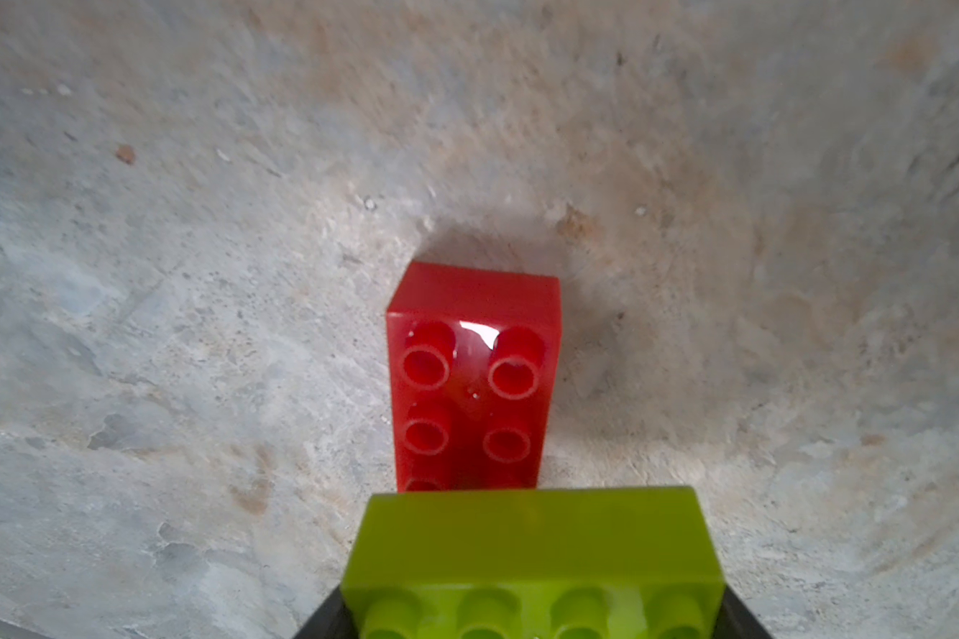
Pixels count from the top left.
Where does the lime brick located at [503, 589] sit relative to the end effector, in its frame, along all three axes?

0.4 cm to the left, 1.7 cm up and 1.0 cm back

